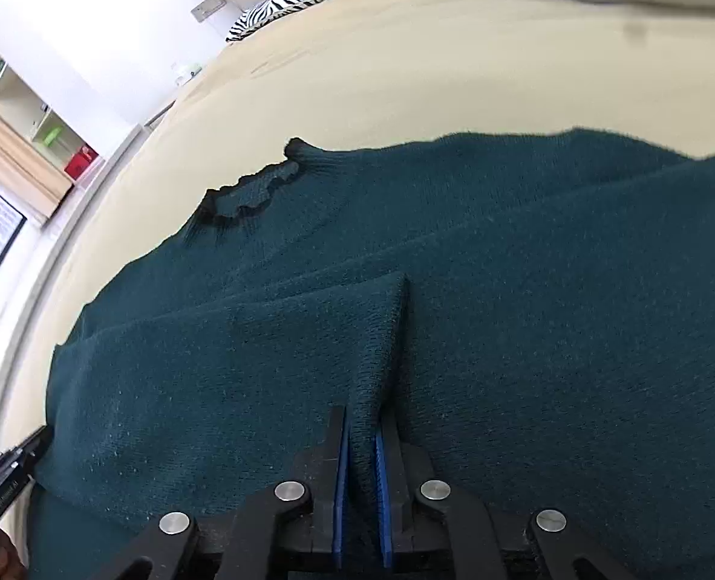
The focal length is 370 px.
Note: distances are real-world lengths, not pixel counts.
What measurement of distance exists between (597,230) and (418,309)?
8.2 centimetres

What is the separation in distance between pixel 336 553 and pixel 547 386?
0.09m

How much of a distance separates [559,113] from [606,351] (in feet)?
0.53

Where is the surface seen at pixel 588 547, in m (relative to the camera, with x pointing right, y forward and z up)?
(0.045, 0.050, -0.048)

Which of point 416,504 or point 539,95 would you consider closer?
point 416,504

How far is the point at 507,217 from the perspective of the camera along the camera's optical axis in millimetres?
155

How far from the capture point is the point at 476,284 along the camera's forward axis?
145 mm

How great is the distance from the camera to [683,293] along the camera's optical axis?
0.10m

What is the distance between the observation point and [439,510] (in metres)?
0.07

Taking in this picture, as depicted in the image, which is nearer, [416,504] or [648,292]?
[416,504]

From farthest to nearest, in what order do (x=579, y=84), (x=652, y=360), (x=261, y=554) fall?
(x=579, y=84) > (x=652, y=360) > (x=261, y=554)

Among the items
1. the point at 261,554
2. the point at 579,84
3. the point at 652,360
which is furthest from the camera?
the point at 579,84

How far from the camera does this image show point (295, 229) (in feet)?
0.76

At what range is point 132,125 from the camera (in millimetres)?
1625

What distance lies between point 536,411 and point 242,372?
0.443ft

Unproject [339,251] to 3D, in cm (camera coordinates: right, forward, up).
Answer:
(-1.0, 19.9, 2.0)

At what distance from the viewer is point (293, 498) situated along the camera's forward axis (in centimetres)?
7.0

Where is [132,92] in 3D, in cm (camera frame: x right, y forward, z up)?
(-121.6, 159.5, 110.9)

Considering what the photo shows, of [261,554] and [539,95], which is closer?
[261,554]

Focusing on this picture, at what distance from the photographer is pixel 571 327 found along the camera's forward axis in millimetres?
116

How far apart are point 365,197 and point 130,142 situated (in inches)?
74.49

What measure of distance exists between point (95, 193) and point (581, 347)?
1802 mm

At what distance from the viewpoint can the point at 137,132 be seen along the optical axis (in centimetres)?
159.2
